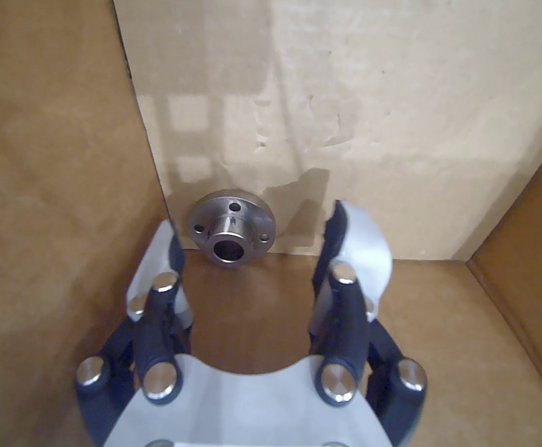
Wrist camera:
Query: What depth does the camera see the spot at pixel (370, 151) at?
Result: 129 mm
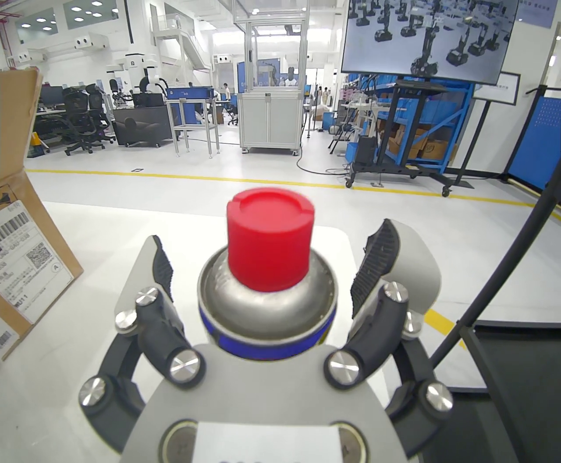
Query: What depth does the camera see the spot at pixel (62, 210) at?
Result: 451 mm
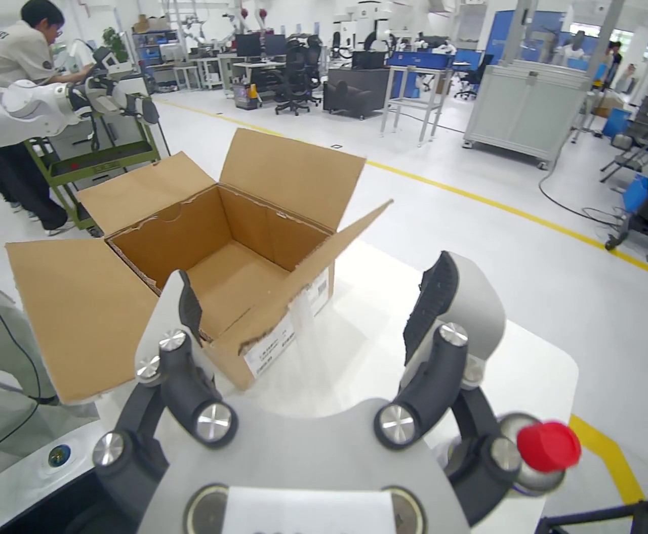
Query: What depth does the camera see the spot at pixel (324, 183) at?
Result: 383 mm
